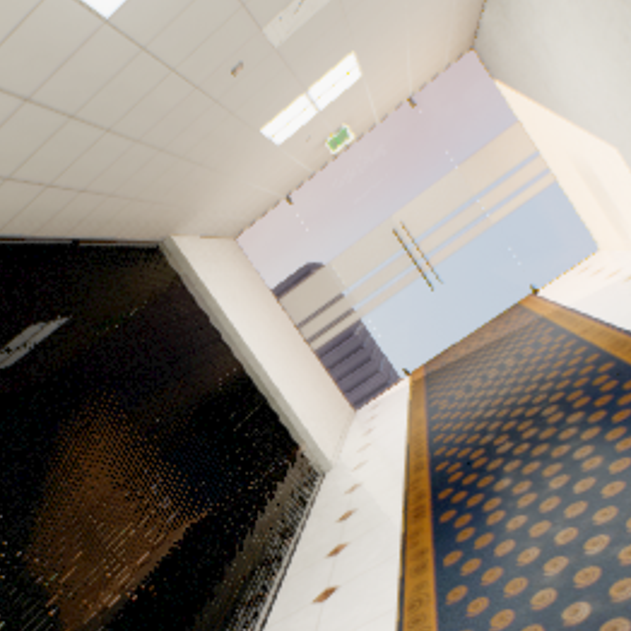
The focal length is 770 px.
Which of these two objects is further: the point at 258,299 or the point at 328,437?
the point at 258,299

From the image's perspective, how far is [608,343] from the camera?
6025 mm

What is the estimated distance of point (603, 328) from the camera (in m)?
6.55

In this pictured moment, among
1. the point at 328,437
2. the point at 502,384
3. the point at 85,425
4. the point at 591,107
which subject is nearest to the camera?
the point at 85,425

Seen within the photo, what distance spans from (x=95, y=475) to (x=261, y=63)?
9.94 ft

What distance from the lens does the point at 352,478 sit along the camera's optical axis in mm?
7170

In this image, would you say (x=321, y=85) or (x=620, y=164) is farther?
(x=620, y=164)

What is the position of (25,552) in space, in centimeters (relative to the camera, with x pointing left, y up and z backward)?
(132, -108, -325)

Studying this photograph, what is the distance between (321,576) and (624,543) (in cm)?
239

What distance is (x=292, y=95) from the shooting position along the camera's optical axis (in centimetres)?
688

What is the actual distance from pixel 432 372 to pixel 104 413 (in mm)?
5934

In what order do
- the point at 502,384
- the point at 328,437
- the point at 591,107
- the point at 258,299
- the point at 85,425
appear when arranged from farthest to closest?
the point at 258,299
the point at 328,437
the point at 591,107
the point at 502,384
the point at 85,425

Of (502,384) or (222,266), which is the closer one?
(502,384)

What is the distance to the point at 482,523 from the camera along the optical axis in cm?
407

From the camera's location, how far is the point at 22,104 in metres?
3.76

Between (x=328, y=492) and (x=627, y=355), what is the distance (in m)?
2.99

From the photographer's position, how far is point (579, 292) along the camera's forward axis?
347 inches

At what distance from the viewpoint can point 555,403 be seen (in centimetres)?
538

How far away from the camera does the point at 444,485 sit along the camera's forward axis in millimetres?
5149

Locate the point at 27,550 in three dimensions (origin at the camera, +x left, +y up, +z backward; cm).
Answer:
(132, -108, -327)

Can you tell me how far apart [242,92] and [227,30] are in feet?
3.77

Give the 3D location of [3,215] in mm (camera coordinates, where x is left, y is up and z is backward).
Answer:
(1892, 560, -4699)

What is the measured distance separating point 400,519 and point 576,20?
408cm
